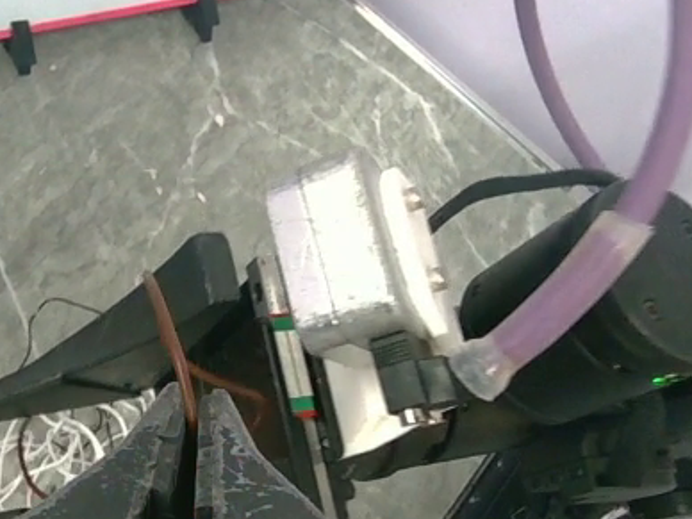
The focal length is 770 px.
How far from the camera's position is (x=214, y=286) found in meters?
0.206

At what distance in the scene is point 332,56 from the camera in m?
0.688

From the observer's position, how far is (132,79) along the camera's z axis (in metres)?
0.596

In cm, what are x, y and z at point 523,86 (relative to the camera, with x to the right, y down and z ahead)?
(15.8, -15.7, 74.8)

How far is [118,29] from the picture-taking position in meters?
0.613

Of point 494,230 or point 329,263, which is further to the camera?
point 494,230

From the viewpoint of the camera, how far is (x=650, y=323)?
0.704 ft

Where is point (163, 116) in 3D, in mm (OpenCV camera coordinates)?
(-142, -110, 590)

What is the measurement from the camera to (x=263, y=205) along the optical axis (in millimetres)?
587

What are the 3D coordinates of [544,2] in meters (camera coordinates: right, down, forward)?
(0.163, -0.214, 0.691)

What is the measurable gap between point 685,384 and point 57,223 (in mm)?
394

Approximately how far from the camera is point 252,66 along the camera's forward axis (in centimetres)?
64.8

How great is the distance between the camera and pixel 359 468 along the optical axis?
0.238m

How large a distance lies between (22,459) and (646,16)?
0.568 metres

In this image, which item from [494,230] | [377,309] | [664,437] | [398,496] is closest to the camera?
[377,309]

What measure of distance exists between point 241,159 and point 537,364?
40.4 centimetres

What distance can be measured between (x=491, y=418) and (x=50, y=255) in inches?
13.62

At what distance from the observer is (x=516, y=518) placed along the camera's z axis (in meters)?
0.533

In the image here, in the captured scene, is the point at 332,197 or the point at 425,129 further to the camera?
the point at 425,129

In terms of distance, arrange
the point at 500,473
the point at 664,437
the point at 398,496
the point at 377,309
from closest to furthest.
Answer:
the point at 377,309, the point at 664,437, the point at 398,496, the point at 500,473

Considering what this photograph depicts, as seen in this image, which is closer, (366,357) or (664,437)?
(366,357)

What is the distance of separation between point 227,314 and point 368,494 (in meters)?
0.333

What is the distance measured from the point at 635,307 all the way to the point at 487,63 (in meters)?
0.577
